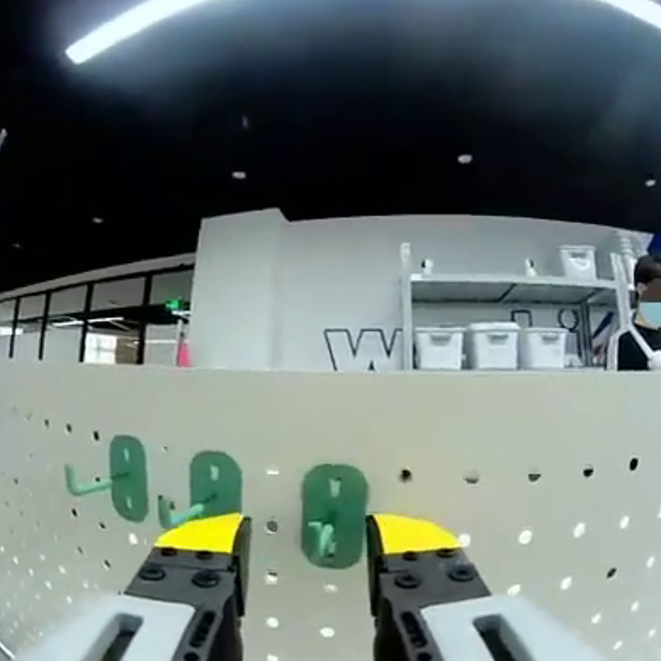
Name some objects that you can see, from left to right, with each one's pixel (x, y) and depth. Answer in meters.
1. green hook: [325, 544]; 0.127 m
2. white metal shelf: [425, 288]; 2.122 m
3. white storage bin: [442, 349]; 1.920 m
4. white storage bin: [491, 345]; 1.827 m
5. white storage bin: [539, 347]; 1.785 m
6. white storage bin: [578, 262]; 1.811 m

